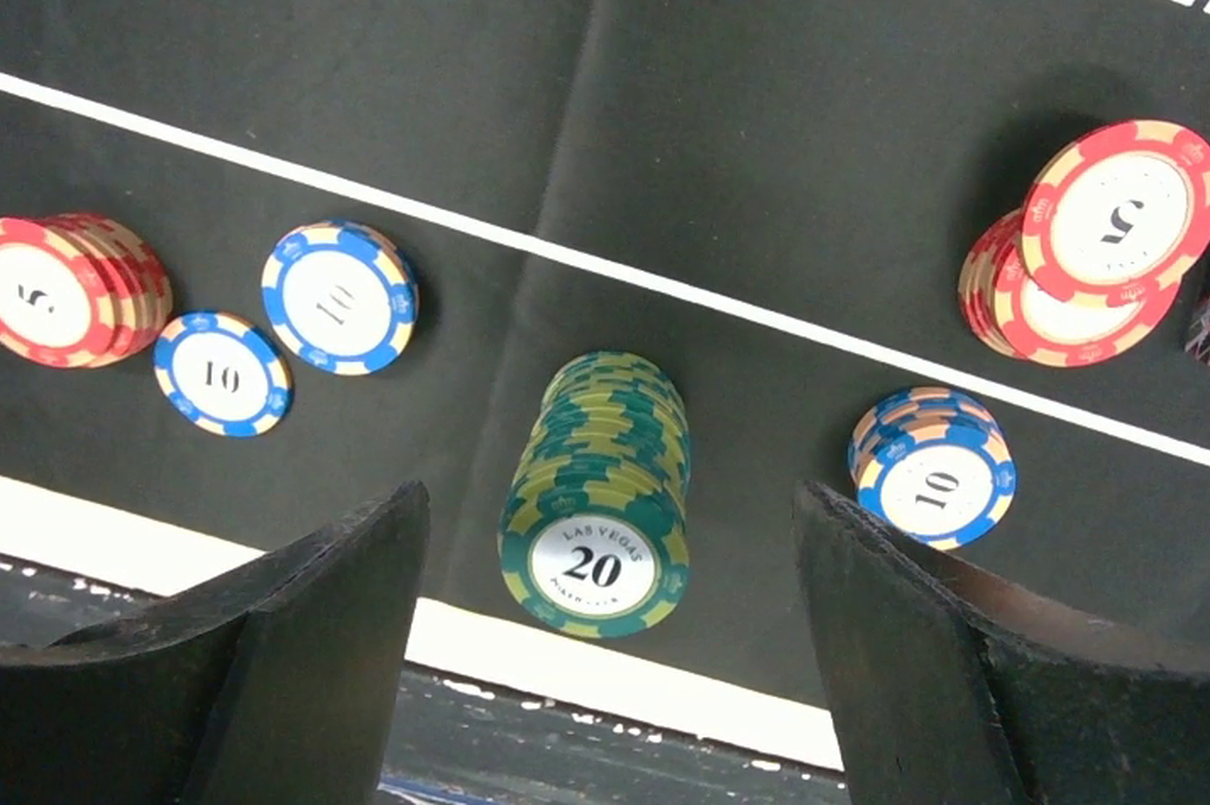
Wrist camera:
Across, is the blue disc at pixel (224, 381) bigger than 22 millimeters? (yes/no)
yes
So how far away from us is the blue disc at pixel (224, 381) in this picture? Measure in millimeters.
214 millimeters
